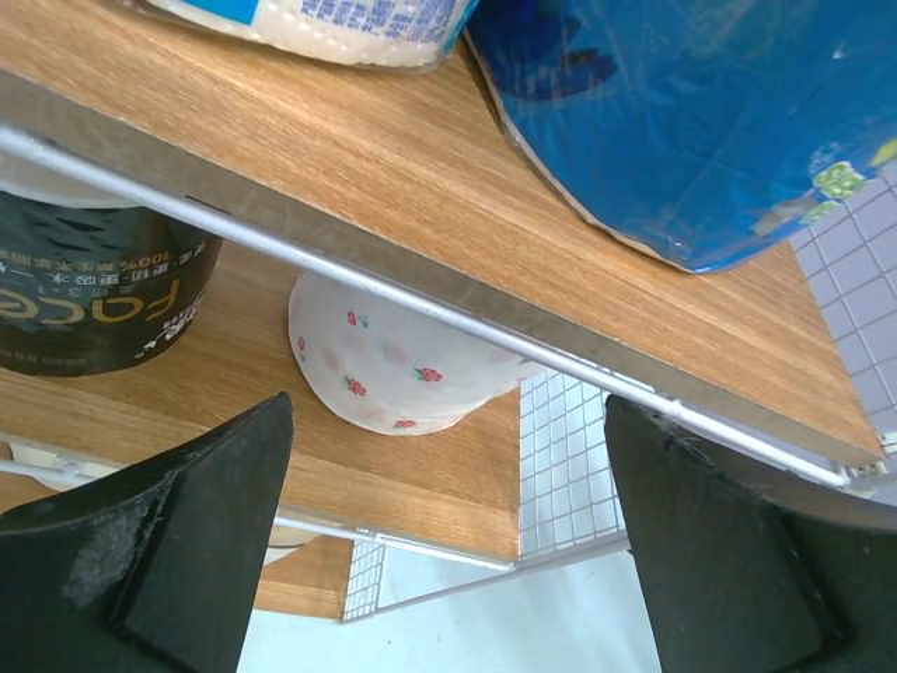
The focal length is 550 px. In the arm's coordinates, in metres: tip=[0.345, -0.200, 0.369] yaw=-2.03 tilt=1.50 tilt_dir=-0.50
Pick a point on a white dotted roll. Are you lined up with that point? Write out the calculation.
White dotted roll: pixel (387, 34)
Where the gripper would land if lowered straight down: (446, 405)
Error right in the picture ≈ -0.050 m
Error up in the picture ≈ 0.029 m
Picture right, in the arm's axes = (cos(yaw), sin(yaw)) = (cos(-2.03), sin(-2.03)) = (-0.443, -0.896)
Picture up, in the arm's axes = (-sin(yaw), cos(yaw)) = (0.896, -0.443)
Move = error right × picture right + error up × picture up = -0.050 × (-0.443, -0.896) + 0.029 × (0.896, -0.443) = (0.048, 0.032) m
New position = tip + move = (0.345, -0.200) + (0.048, 0.032) = (0.393, -0.168) m
Distance to move = √(0.048² + 0.032²) = 0.058 m
Lined up (within 0.02 m)? 0.058 ≥ 0.02, so no
